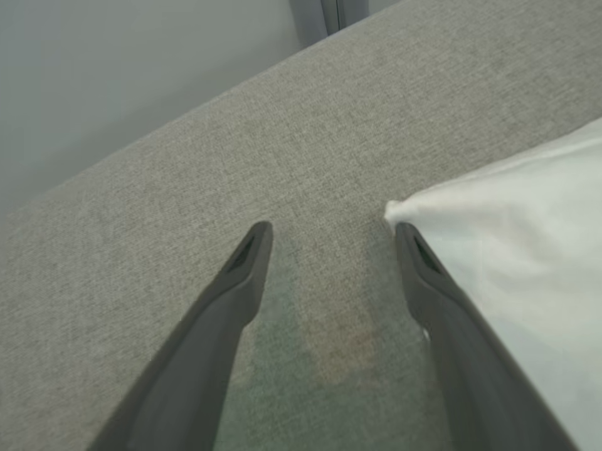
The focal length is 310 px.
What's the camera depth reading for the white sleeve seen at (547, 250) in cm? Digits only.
9.1
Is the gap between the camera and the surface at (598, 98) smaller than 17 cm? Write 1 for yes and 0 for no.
1
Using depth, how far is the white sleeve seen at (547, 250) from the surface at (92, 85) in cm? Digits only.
47.2
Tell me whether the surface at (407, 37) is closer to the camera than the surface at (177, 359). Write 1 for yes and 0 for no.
0
